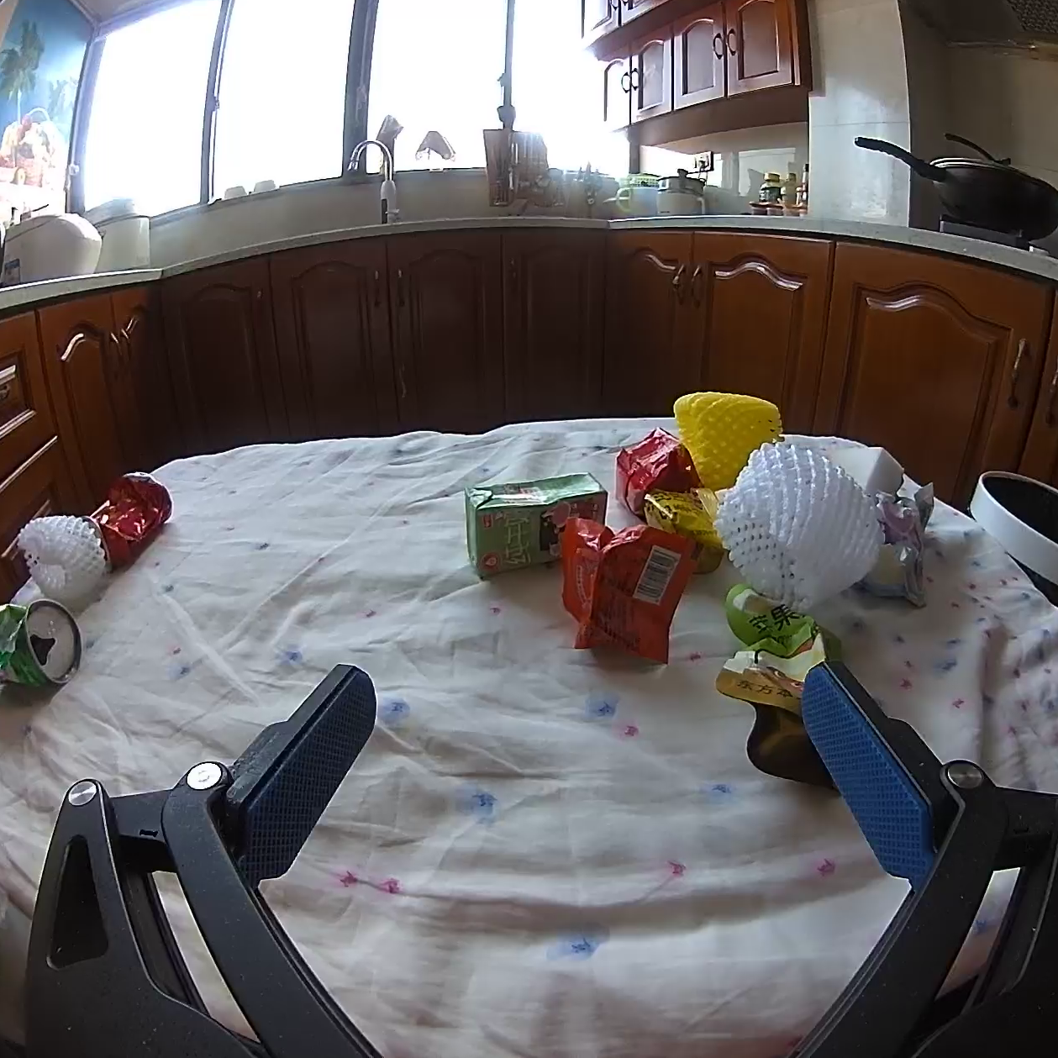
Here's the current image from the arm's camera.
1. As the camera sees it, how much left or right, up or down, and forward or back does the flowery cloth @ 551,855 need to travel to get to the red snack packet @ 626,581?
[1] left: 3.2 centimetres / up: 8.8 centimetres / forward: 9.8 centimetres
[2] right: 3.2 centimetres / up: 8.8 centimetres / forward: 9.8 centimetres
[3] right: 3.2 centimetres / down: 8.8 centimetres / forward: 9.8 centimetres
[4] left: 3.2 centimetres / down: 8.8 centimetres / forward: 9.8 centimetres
2
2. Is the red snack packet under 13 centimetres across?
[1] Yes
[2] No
1
